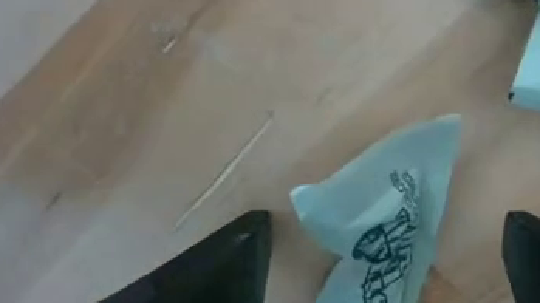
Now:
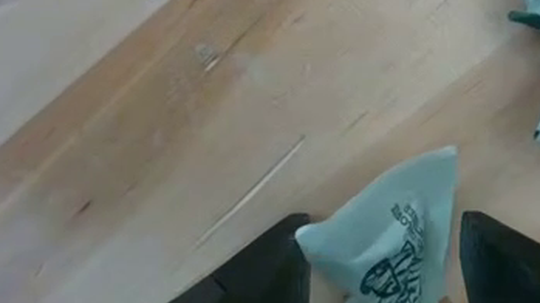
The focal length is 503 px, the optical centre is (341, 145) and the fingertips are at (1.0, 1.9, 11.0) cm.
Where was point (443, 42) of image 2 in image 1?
[409, 6]
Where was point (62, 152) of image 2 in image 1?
[24, 146]
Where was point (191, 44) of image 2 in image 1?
[146, 24]
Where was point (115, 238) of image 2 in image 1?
[90, 229]
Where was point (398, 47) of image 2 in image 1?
[363, 14]
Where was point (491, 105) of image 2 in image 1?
[462, 70]
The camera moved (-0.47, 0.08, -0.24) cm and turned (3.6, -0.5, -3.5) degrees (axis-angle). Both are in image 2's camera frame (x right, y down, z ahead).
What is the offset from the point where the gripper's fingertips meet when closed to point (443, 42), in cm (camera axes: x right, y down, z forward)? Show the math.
Same point in image 1: (409, 6)
Lens distortion: small
Without the rotation = (409, 6) rotated by (-3.6, 0.5, 3.5) degrees = (420, 44)
Parallax in x = 420 - 443 = -23 px
Pixels from centre = 420 - 341 = 79 px
Depth = (focal length * move right - pixels from centre * move ahead) / parallax = (503 * (-0.47) - 79 * (-0.24)) / (-23) = (-236.41 - (-18.96)) / (-23) = -217.45 / (-23) = 9.5 cm
Right of the camera = (x - centre x) * depth / focal length = (443 - 341) * 9.5 / 503 = 1.9 cm
Down from the camera = (y - centre y) * depth / focal length = (42 - 145) * 9.5 / 503 = -1.9 cm
Offset = (right, down, depth) - fingertips = (1.9, -1.9, 9.5) - (1.0, 1.9, 11.0) = (0.9, -3.8, -1.5) cm
Between the fingers? no
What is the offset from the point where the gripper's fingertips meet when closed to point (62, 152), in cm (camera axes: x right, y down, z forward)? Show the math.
Same point in image 1: (24, 146)
Lens distortion: small
Without the rotation = (24, 146) rotated by (-3.6, 0.5, 3.5) degrees = (29, 158)
Parallax in x = 29 - 62 = -33 px
Pixels from centre = 29 - 341 = -312 px
Depth = (focal length * move right - pixels from centre * move ahead) / parallax = (503 * (-0.47) - (-312) * (-0.24)) / (-33) = (-236.41 - 74.88) / (-33) = -311.29 / (-33) = 9.4 cm
Right of the camera = (x - centre x) * depth / focal length = (62 - 341) * 9.4 / 503 = -5.2 cm
Down from the camera = (y - centre y) * depth / focal length = (152 - 145) * 9.4 / 503 = 0.1 cm
Offset = (right, down, depth) - fingertips = (-5.2, 0.1, 9.4) - (1.0, 1.9, 11.0) = (-6.2, -1.8, -1.6) cm
Between the fingers? no
